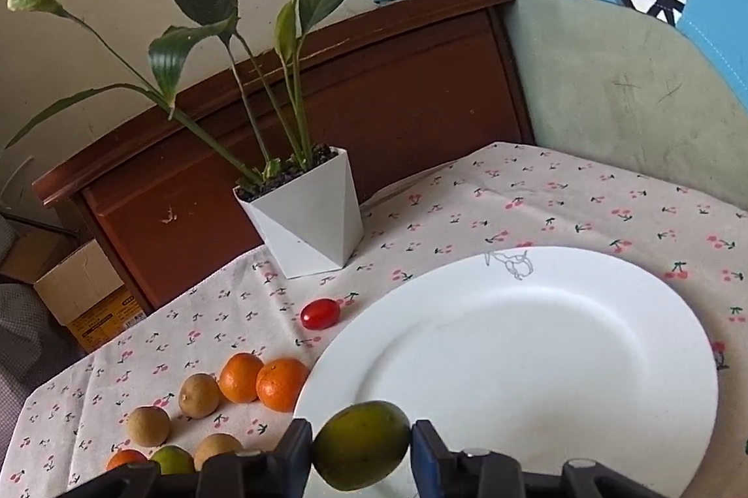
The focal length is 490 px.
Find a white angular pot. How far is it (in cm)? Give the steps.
Position in the image: (308, 220)
Opposite edges: (267, 246), (356, 199)
Size in the image = √((356 − 267)² + (246 − 199)²) = 101 px
True size ≈ 8.1 cm
Depth = focal length × true size / size in the image = 490 × 8.1 / 101 = 39.3 cm
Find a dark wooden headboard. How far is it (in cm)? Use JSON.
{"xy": [410, 85], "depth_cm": 43.2}
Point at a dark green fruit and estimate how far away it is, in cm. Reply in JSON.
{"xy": [363, 442], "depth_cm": 12.9}
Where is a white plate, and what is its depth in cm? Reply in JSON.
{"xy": [545, 356], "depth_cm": 22.8}
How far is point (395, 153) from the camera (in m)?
0.462
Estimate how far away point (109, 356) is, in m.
0.419
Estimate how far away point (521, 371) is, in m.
0.228
